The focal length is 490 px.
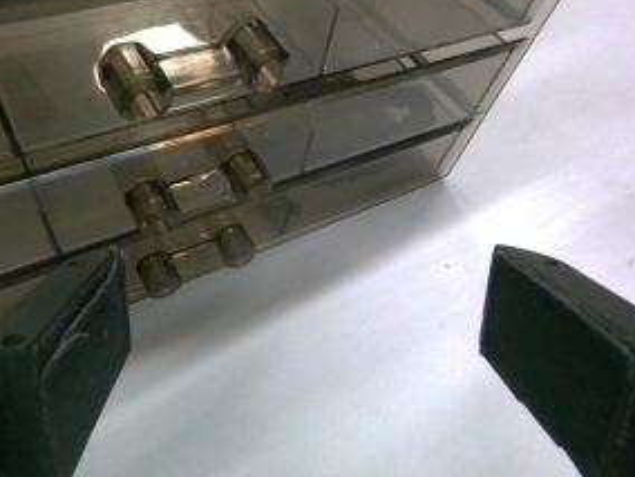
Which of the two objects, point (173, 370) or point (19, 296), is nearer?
point (19, 296)

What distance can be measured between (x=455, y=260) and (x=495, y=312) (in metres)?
0.099

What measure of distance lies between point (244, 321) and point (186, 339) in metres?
0.020

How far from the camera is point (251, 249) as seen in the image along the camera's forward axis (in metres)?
0.150

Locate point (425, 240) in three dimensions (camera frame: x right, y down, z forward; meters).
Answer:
(0.041, 0.001, 0.194)

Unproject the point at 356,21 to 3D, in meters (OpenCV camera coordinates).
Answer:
(0.009, -0.051, 0.115)

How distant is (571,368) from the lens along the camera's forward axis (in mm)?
76

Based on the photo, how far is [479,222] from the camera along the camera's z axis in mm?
206

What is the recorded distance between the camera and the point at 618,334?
69mm

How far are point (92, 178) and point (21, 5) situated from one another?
3.9 cm

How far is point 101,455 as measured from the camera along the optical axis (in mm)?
125

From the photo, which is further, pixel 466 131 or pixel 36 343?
pixel 466 131

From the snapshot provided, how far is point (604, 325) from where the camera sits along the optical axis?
0.071m

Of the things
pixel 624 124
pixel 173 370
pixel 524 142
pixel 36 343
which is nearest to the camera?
pixel 36 343

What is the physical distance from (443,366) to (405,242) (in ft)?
0.158

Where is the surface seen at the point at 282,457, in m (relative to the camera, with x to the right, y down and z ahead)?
(-0.010, 0.062, 0.137)

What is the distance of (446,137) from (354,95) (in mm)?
64

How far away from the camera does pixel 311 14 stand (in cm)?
10.6

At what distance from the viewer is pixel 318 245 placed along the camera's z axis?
181mm

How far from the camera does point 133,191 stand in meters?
0.111

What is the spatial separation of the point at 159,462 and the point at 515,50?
16.6 cm

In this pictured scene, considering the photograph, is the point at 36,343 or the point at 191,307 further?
the point at 191,307

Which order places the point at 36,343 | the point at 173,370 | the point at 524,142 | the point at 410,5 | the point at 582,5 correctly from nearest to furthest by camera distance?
the point at 36,343 < the point at 410,5 < the point at 173,370 < the point at 524,142 < the point at 582,5
